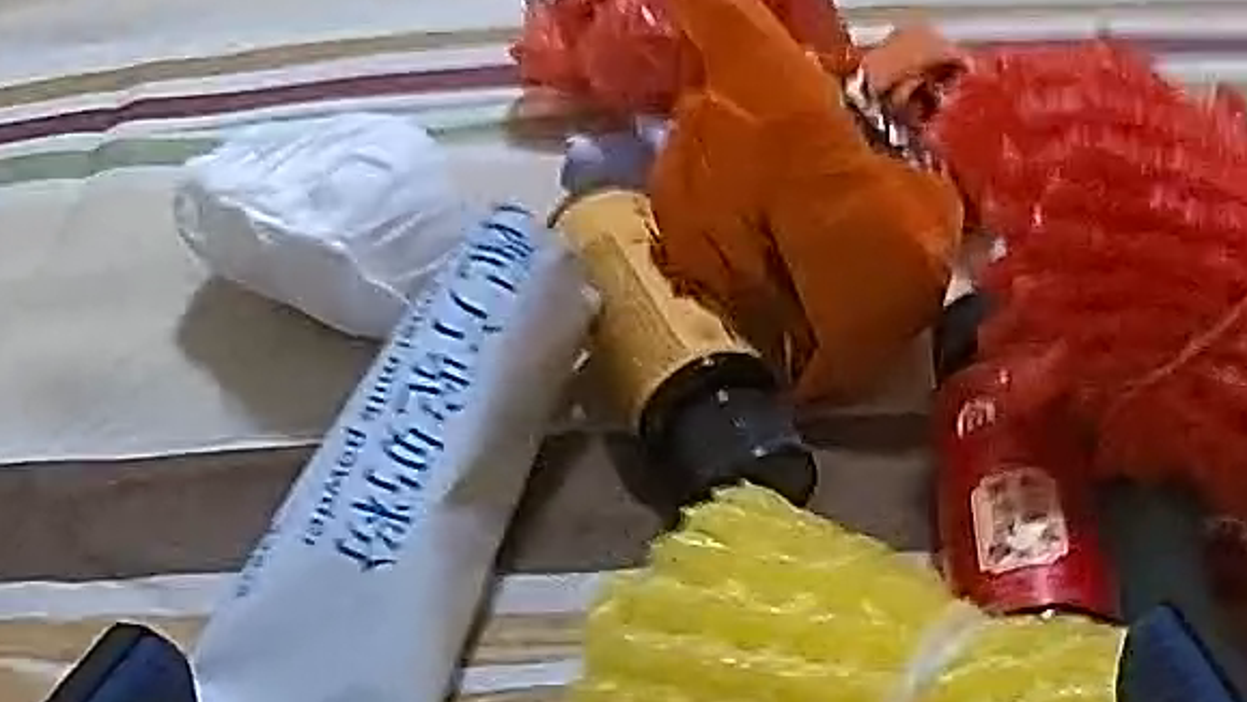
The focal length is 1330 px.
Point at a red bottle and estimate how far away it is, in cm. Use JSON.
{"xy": [1011, 470], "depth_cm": 17.9}
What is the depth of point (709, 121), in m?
0.205
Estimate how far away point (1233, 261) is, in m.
0.160
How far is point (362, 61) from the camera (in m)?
0.322
